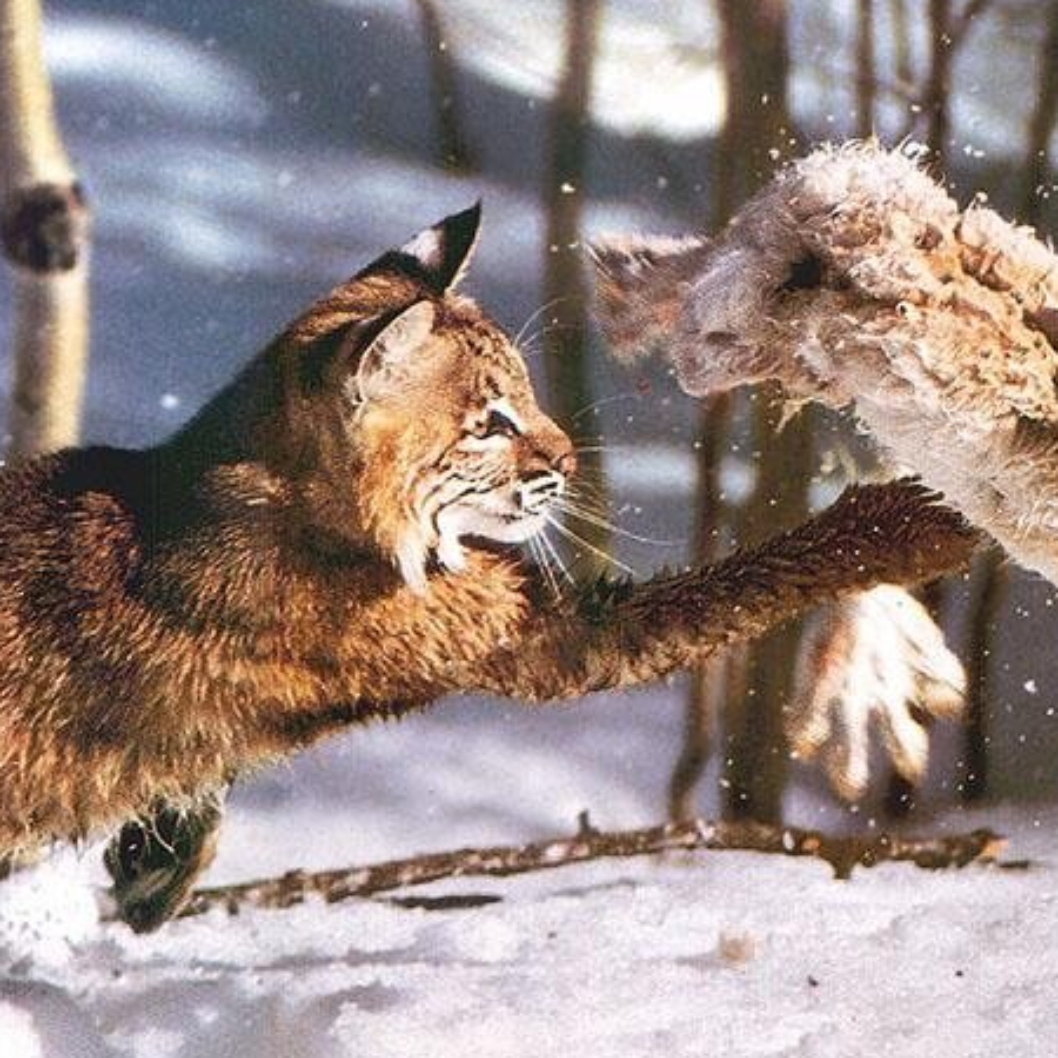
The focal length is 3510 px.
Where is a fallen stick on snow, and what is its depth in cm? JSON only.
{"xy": [596, 847], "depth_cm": 232.1}
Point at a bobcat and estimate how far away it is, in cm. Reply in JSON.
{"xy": [15, 647], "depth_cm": 195.3}
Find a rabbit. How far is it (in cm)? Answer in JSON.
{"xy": [1000, 382], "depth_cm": 189.7}
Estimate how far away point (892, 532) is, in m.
1.927
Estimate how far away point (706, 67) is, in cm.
238.2
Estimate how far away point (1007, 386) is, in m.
1.897
